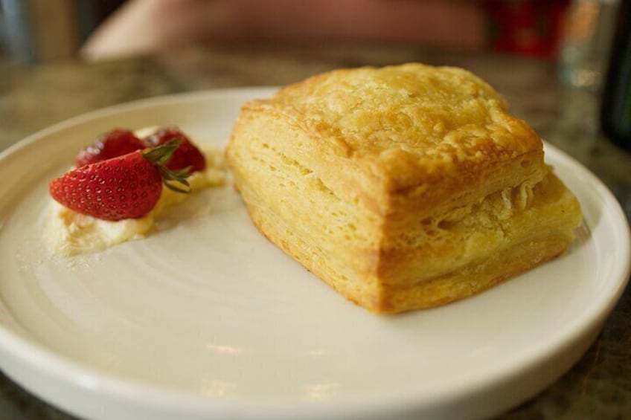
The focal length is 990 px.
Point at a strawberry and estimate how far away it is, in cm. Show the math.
Location: (118, 184)
Edges: (53, 198), (181, 171)
Apparent span = sqrt((181 - 53)^2 + (198 - 171)^2) = 131 px
Physical span ≈ 3.6 cm
Distance = focal length * physical span / apparent span = 990 * 3.6 / 131 = 27.2 cm
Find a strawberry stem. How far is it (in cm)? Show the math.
Location: (165, 172)
Edges: (158, 146), (184, 193)
Apparent span = sqrt((184 - 158)^2 + (193 - 146)^2) = 54 px
Physical span ≈ 1.6 cm
Distance = focal length * physical span / apparent span = 990 * 1.6 / 54 = 29.3 cm
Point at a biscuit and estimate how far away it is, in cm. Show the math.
Location: (399, 185)
Edges: (229, 146), (577, 224)
Apparent span = sqrt((577 - 229)^2 + (224 - 146)^2) = 357 px
Physical span ≈ 9.3 cm
Distance = focal length * physical span / apparent span = 990 * 9.3 / 357 = 25.8 cm
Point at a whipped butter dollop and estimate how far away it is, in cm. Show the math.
Location: (113, 233)
Edges: (47, 245), (225, 168)
Apparent span = sqrt((225 - 47)^2 + (245 - 168)^2) = 194 px
Physical span ≈ 5.4 cm
Distance = focal length * physical span / apparent span = 990 * 5.4 / 194 = 27.6 cm
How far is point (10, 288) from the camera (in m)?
0.26
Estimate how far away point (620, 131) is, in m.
0.36
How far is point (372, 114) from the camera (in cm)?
26.0
